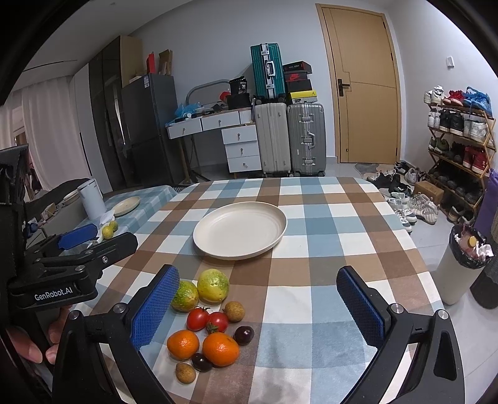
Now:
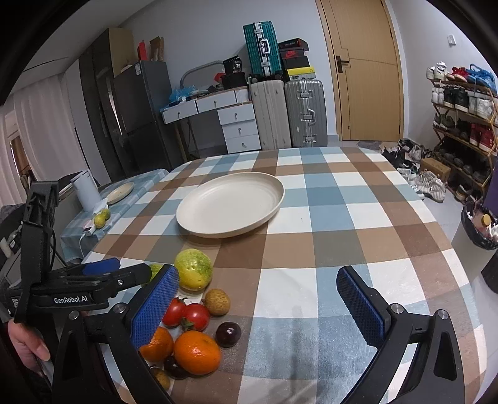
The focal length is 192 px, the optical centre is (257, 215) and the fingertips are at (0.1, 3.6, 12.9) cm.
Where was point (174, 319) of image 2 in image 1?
[199, 324]
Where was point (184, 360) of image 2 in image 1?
[212, 354]
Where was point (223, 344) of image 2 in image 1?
[240, 342]
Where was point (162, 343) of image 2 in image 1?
[192, 343]
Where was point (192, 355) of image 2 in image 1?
[219, 350]
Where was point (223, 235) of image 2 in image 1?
[236, 258]
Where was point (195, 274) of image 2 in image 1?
[217, 289]
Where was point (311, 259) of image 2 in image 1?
[307, 280]
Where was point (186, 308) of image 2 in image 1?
[211, 316]
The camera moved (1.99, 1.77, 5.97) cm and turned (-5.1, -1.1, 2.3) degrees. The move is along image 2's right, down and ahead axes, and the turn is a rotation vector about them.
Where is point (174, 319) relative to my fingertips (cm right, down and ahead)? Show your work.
Match in image 1: (199, 324)
Lens distortion: too large to triangulate
Depth ≈ 16.0 cm
Right of the camera ≈ -8.4 cm
Down from the camera ≈ 10.6 cm
Offset = (right, down, depth) − fingertips = (-8.4, 10.6, 16.0) − (0.1, 3.6, 12.9) = (-8.5, 7.0, 3.1) cm
Is that point where the fingertips would close? no
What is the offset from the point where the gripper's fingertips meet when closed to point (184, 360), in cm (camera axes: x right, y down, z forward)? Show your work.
Match in image 1: (212, 354)
Lens distortion: too large to triangulate
Depth ≈ 11.1 cm
Right of the camera ≈ -5.8 cm
Down from the camera ≈ 11.6 cm
Offset = (right, down, depth) − fingertips = (-5.8, 11.6, 11.1) − (0.1, 3.6, 12.9) = (-5.9, 8.0, -1.8) cm
Is that point where the fingertips would close? no
